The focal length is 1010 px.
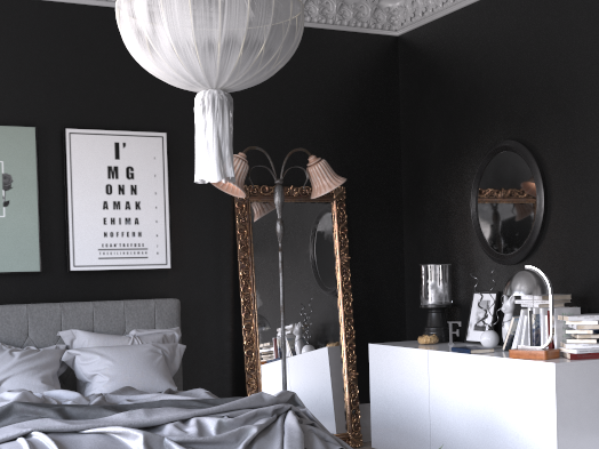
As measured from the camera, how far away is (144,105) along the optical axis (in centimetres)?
802

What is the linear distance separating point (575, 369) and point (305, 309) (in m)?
2.88

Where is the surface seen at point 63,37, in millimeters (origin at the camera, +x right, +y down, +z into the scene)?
(-1735, -1380, 7808)

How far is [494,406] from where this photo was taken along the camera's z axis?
648cm

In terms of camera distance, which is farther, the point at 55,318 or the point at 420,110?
the point at 420,110

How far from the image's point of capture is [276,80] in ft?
27.8

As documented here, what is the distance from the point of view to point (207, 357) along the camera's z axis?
8102mm

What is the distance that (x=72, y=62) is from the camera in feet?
25.7

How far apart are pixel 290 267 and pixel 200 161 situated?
4.08 metres

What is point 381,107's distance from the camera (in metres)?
8.87

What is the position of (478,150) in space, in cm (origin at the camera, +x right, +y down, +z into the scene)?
(139, -58, 781)

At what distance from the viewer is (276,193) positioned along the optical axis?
7.68m

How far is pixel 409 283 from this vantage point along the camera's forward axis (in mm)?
8791

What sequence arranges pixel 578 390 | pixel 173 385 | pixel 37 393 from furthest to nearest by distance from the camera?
pixel 173 385
pixel 37 393
pixel 578 390

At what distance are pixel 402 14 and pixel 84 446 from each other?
5.07m

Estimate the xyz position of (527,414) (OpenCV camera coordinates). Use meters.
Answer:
(1.41, 1.18, 6.15)

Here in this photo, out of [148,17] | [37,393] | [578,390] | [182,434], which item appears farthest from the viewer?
[37,393]

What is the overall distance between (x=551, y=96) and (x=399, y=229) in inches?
89.9

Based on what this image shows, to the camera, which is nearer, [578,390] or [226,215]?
[578,390]

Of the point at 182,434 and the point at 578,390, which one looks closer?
the point at 182,434

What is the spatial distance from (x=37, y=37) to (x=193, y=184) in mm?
1562

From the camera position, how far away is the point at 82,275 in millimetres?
7755

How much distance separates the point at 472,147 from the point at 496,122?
1.19ft
